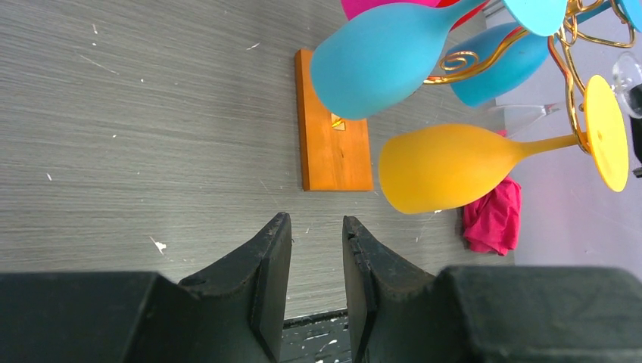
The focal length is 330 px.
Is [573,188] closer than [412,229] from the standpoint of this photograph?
No

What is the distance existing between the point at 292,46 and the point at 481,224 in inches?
18.97

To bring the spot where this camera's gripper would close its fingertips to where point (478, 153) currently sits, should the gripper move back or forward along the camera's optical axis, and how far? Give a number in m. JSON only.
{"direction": "forward", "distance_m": 0.110}

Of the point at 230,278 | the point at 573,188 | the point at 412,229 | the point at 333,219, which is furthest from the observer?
the point at 573,188

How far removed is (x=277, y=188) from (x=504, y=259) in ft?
1.978

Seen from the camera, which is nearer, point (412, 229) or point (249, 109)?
point (249, 109)

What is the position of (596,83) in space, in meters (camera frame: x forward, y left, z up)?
(0.200, -0.171, 0.062)

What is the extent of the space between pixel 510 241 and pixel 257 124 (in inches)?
20.96

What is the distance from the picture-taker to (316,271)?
1.516ft

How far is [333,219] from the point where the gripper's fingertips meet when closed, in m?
0.344

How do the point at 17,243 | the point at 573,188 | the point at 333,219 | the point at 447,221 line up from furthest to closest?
1. the point at 573,188
2. the point at 447,221
3. the point at 333,219
4. the point at 17,243

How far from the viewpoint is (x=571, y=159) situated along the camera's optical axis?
0.730 m

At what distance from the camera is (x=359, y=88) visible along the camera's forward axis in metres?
0.251

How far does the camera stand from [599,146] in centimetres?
19.8

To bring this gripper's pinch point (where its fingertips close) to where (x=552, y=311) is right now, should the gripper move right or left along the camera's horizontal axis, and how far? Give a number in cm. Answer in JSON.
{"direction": "right", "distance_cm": 2.5}

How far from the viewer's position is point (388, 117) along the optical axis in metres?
0.594

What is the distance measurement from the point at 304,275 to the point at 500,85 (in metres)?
0.342

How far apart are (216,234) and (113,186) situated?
120mm

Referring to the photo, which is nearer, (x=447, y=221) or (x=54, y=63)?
(x=54, y=63)

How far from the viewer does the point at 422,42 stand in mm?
220

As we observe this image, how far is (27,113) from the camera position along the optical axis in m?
0.306

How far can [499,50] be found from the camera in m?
0.306

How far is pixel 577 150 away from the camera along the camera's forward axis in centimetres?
72.2

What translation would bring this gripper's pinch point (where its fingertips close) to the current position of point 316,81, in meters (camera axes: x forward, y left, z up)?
(0.132, 0.001, 0.106)

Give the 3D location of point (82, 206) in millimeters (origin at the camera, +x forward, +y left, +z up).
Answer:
(320, 236, -22)

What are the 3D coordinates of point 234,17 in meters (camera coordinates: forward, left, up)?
(0.446, 0.119, 0.228)

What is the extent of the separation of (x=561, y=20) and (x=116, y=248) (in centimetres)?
40.4
